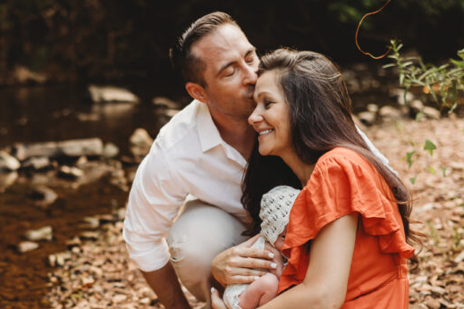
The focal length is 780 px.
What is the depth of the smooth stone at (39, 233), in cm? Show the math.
Edges: (25, 235), (52, 233)
Real span ≈ 22.6 cm
Apparent span = sqrt((52 - 25)^2 + (235 - 233)^2) = 27 px
Depth = focal length * real span / apparent span = 780 * 22.6 / 27 = 652.9 cm
